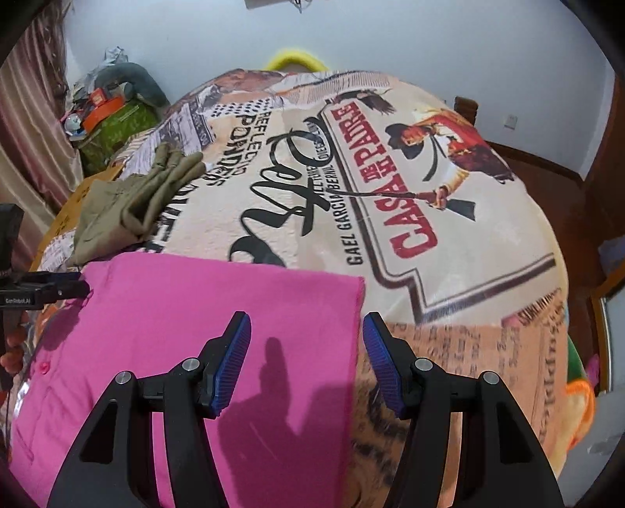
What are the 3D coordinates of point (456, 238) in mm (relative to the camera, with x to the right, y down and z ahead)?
(121, -17, 166)

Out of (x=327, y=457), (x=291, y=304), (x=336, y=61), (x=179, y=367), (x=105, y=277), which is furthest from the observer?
(x=336, y=61)

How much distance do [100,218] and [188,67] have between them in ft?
4.240

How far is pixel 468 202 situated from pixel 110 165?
1.075 meters

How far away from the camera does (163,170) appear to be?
26.4 cm

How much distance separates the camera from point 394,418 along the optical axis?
115 mm

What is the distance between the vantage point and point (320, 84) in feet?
1.218

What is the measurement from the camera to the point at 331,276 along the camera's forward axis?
16.7 cm

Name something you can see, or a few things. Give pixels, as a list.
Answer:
- blanket (449, 371)
- curtain (31, 117)
- pale wall (430, 47)

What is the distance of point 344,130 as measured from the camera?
0.279 metres

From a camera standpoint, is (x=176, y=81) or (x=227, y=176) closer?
(x=227, y=176)

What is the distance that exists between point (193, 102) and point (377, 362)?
0.599 metres

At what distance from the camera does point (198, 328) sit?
155mm

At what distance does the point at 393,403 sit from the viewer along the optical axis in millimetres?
68

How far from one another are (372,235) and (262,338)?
0.117 metres

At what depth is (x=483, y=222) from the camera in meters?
0.161

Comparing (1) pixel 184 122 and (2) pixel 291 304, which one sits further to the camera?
(1) pixel 184 122

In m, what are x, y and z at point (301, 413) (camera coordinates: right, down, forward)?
(-0.002, 0.090, 0.121)
